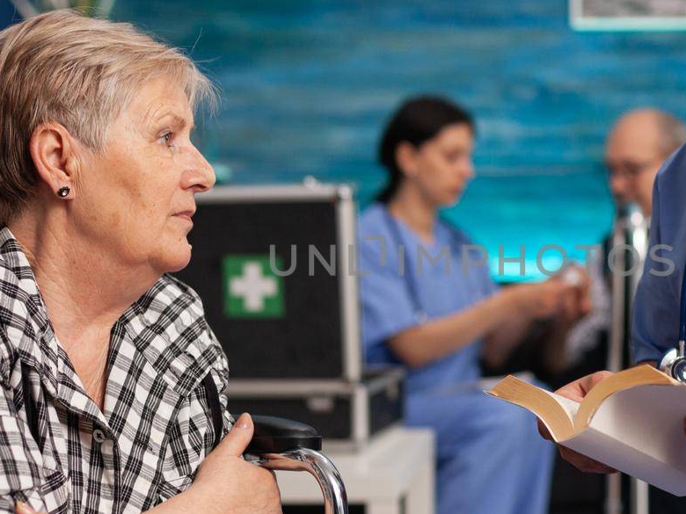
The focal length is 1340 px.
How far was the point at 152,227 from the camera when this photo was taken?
142 centimetres

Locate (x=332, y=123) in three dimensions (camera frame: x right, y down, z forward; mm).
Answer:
(-31, -391, 3936)

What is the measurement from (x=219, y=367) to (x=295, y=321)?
35.9 inches

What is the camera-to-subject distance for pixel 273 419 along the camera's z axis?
1559mm

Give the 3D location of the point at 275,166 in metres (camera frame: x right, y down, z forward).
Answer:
(-0.20, -0.27, 3.96)

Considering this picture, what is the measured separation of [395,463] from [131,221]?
1199 mm

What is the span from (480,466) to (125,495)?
74.4 inches

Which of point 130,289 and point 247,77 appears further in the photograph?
point 247,77

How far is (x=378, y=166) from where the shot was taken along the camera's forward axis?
3.91 metres

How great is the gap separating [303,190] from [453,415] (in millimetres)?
964

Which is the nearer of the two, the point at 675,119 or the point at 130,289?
the point at 130,289

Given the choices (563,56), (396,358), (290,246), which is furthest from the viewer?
(563,56)

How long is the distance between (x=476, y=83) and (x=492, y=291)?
708 millimetres

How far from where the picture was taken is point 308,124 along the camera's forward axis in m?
3.94

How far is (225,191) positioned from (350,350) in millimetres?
365

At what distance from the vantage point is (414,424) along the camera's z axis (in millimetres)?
3197

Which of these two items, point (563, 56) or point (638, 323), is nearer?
point (638, 323)

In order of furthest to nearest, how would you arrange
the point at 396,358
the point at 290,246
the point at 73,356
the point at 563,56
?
the point at 563,56, the point at 396,358, the point at 290,246, the point at 73,356

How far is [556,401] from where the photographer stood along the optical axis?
126cm

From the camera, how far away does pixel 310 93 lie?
3936 mm

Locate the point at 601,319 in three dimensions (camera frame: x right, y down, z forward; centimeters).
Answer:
(66, 16, 340)

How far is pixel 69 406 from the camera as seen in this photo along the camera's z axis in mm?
1332

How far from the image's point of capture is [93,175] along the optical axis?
1410mm
